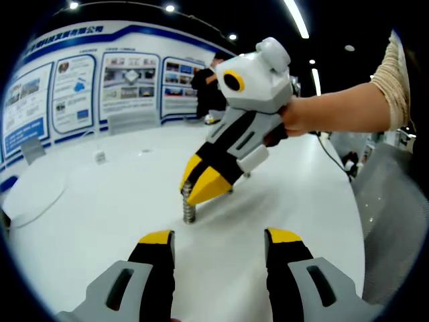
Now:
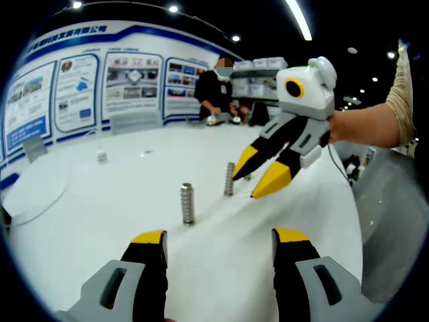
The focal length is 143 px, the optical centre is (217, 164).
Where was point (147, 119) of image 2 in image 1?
[145, 118]
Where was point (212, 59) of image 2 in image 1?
[209, 58]
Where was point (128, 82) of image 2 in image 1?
[125, 82]
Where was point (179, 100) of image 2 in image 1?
[177, 99]
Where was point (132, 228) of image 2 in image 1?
[132, 227]
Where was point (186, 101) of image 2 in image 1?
[183, 100]
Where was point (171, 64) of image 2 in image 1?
[168, 64]
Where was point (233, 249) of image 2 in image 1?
[235, 246]
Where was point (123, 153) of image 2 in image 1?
[121, 152]
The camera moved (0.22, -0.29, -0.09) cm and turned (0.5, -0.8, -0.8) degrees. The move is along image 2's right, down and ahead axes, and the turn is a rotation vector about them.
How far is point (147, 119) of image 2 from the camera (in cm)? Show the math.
Same point in image 1: (145, 118)
Lens distortion: too large to triangulate
Estimated depth: about 98.2 cm
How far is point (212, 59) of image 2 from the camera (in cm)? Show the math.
Same point in image 1: (209, 58)
Lens distortion: too large to triangulate
Estimated depth: about 237.4 cm
